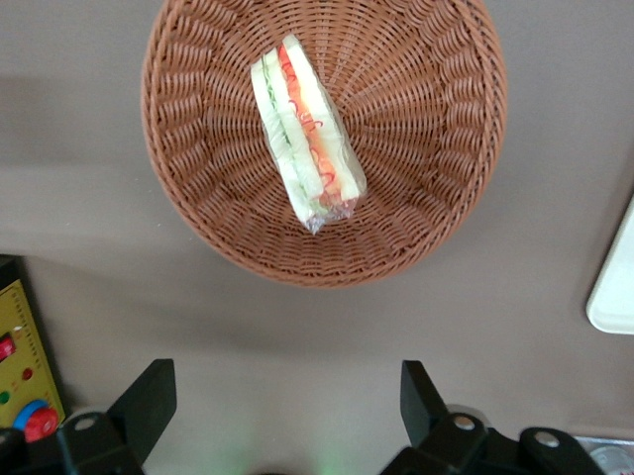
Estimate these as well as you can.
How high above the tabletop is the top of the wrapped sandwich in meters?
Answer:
0.129 meters
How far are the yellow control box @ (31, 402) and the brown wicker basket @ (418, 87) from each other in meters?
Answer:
0.565 meters
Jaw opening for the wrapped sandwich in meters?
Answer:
0.055 meters
